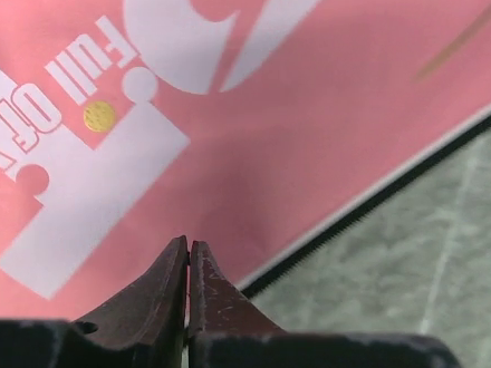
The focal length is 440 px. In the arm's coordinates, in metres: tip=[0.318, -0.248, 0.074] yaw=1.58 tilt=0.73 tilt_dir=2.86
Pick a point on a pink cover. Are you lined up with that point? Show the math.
Pink cover: pixel (95, 94)
Where the gripper would land if lowered vertically: (181, 237)
Offset right in the image ≈ -0.030 m
Offset up in the image ≈ 0.053 m
Image right, in the arm's axes = (cos(yaw), sin(yaw)) = (cos(1.58), sin(1.58)) = (-0.009, 1.000)
Image up, in the arm's axes = (-sin(yaw), cos(yaw)) = (-1.000, -0.009)
Move = offset right · image right + offset up · image up = -0.030 · (-0.009, 1.000) + 0.053 · (-1.000, -0.009) = (-0.053, -0.030) m
New position = tip + move = (0.318, -0.248) + (-0.053, -0.030) = (0.265, -0.278) m
Distance to move = √((-0.053)² + (-0.030)²) = 0.061 m
Lined up (within 0.02 m)? 0.061 ≥ 0.02, so no
